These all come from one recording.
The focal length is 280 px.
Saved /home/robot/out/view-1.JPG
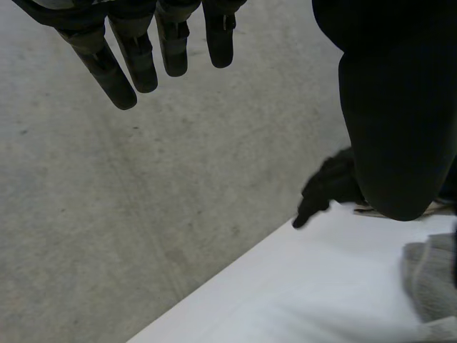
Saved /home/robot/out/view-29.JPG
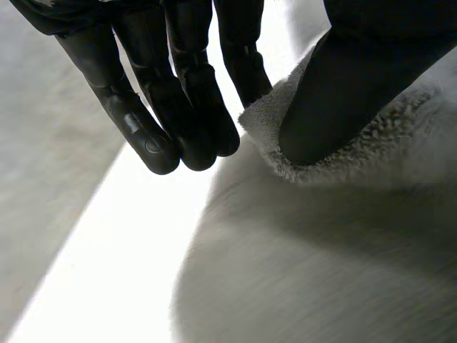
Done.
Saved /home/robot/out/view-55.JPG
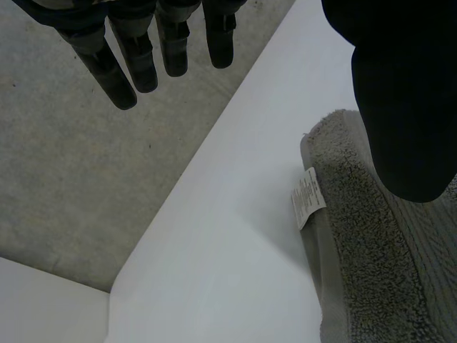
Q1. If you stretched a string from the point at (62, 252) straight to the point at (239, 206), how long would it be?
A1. 48.1 centimeters.

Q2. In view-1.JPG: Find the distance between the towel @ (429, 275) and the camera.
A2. 39.7 centimeters.

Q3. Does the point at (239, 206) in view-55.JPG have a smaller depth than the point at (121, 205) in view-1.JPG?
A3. Yes.

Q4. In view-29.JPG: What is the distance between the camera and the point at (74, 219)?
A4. 58.6 centimeters.

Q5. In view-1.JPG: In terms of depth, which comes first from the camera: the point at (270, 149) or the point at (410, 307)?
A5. The point at (410, 307).

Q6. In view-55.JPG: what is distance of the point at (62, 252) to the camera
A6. 62.9 centimeters.

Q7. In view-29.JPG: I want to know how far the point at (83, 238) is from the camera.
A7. 50.5 centimeters.

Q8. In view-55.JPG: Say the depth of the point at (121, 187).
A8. 64.4 centimeters.

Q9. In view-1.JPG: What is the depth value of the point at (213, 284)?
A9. 69.0 centimeters.

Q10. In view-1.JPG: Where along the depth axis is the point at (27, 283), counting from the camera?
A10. 53.0 centimeters.

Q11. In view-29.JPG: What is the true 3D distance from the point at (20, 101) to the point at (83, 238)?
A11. 28.1 centimeters.

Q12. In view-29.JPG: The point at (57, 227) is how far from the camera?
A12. 57.0 centimeters.

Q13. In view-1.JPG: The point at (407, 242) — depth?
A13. 52.7 centimeters.

